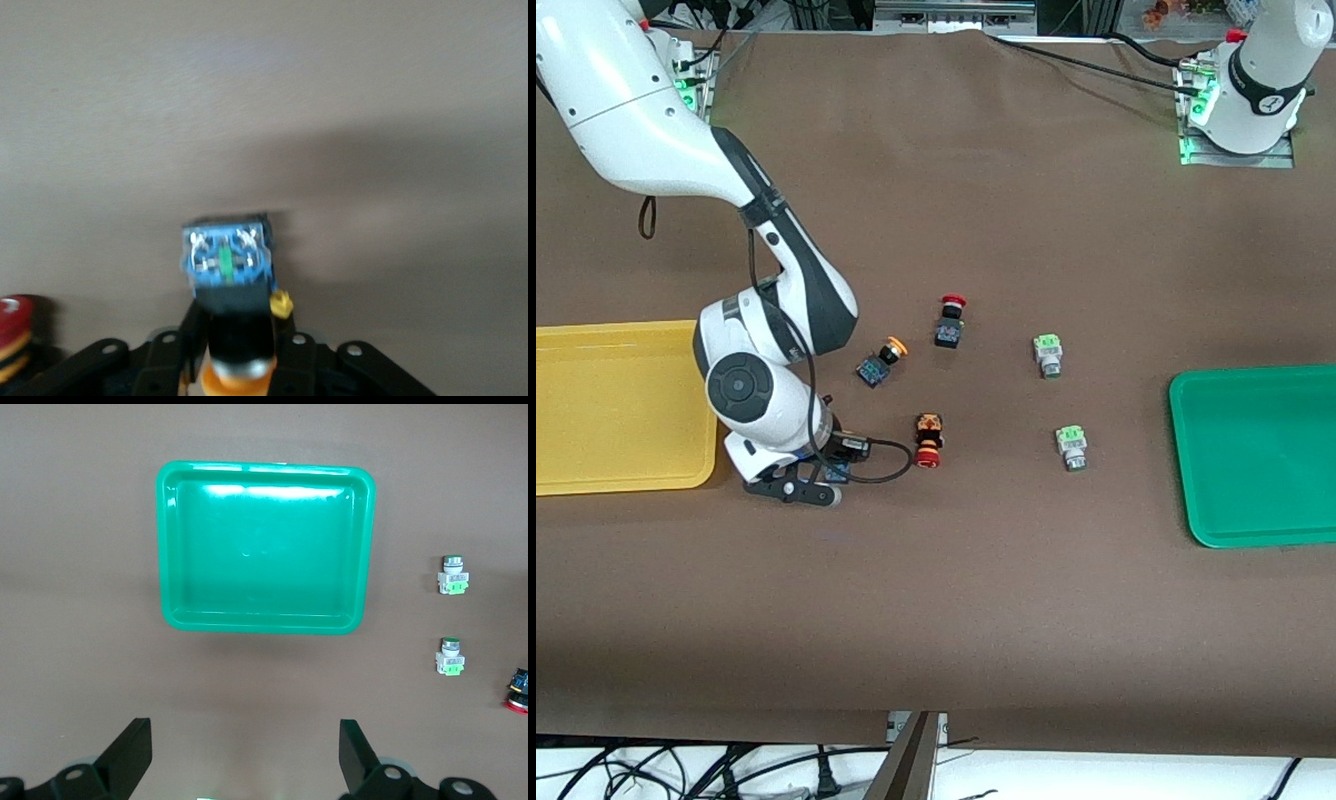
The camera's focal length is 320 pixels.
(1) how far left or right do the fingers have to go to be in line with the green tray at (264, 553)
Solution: 6 mm right.
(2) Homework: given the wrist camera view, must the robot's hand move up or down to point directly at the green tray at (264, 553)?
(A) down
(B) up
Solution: (B)
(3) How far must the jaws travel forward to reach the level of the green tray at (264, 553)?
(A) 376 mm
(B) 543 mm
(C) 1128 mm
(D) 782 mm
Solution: (A)
